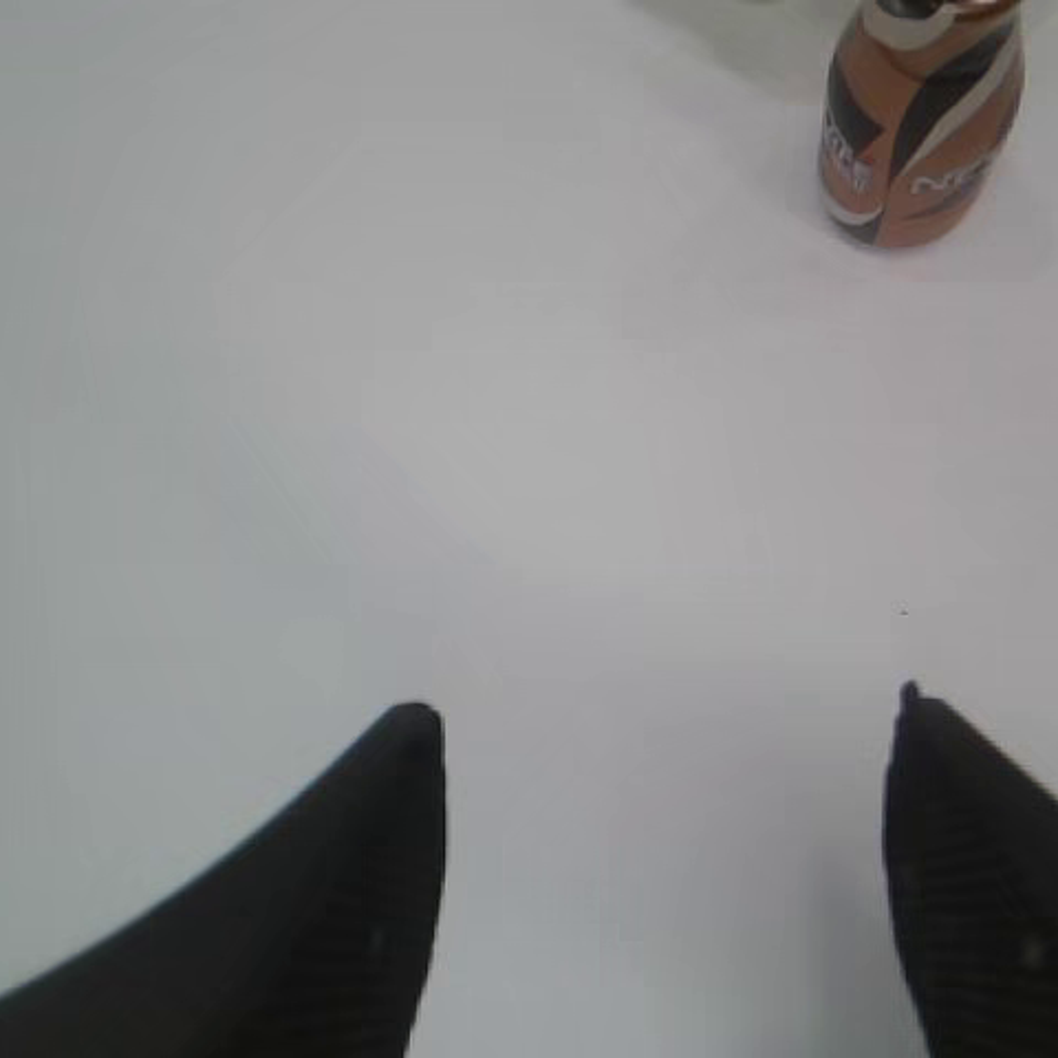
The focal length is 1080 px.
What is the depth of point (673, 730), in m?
0.381
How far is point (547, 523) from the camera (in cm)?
39.5
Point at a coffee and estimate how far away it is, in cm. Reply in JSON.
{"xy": [924, 122], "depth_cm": 30.4}
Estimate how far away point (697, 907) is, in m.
0.372
